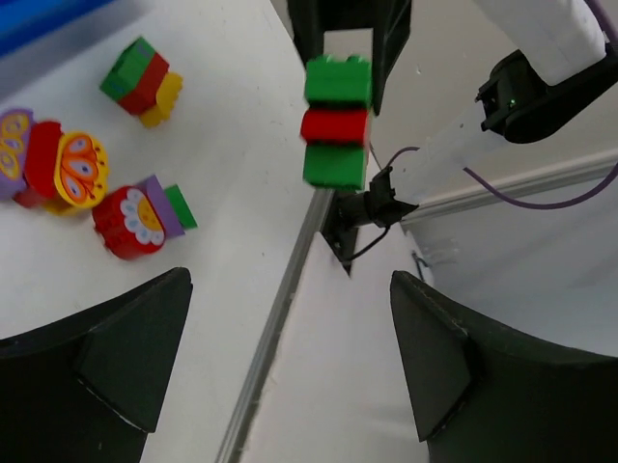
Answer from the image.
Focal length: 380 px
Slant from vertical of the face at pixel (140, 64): 87 degrees
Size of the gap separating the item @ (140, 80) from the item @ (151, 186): 0.07 meters
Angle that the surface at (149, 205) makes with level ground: 0 degrees
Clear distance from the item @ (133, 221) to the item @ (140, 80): 0.07 meters
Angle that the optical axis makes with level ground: 30 degrees
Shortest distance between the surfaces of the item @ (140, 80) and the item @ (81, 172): 0.07 meters
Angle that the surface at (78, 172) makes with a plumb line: 89 degrees
